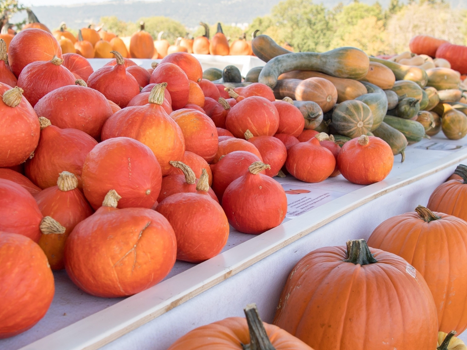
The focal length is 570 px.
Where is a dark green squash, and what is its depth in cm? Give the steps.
Position in the image: (318, 64)
Edge pixels: (260, 71), (368, 61)
Size in the image = sqrt((368 - 260)**2 + (71 - 61)**2) = 108 px
Real size ~ 40.2 cm
Distance from the camera = focal length * real size / size in the image = 570 * 40.2 / 108 = 212.2 cm
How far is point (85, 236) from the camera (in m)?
0.823
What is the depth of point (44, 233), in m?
0.869
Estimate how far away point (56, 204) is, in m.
0.887
